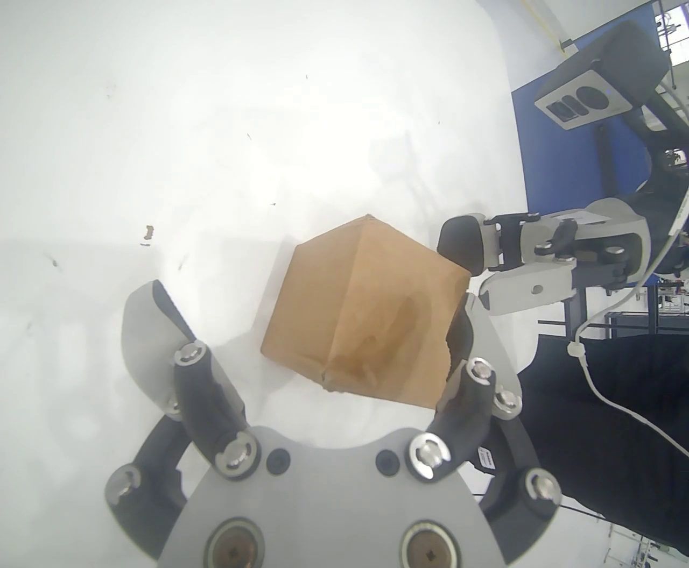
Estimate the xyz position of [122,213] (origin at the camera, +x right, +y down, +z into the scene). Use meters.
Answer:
(-0.113, -0.038, 0.132)

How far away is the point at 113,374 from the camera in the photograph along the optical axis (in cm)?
12.6

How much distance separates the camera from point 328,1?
0.21 m

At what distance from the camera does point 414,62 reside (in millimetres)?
275

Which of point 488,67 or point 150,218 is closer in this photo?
point 150,218

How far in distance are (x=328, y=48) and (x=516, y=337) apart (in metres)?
0.43

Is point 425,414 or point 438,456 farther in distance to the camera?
point 425,414

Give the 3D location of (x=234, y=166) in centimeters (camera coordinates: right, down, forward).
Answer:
(-6.6, -7.7, 16.6)

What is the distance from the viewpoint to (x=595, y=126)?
381 millimetres

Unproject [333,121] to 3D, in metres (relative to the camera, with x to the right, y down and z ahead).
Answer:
(-0.001, -0.135, 0.211)

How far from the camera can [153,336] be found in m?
0.08

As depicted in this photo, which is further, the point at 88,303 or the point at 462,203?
the point at 462,203

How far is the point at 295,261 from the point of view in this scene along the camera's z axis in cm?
17.2

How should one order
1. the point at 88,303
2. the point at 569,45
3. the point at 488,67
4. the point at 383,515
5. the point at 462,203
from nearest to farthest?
the point at 383,515
the point at 88,303
the point at 462,203
the point at 488,67
the point at 569,45

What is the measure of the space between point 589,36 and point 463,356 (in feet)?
17.11

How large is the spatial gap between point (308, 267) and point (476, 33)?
0.49 meters

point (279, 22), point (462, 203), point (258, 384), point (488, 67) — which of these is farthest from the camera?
point (488, 67)

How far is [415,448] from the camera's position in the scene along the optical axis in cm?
5.9

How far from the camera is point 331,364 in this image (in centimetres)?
10.3

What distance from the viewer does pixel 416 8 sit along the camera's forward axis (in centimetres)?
28.4

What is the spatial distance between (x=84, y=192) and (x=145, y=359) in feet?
0.36

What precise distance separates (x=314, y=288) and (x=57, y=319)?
124mm

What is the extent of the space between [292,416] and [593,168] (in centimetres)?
58.3
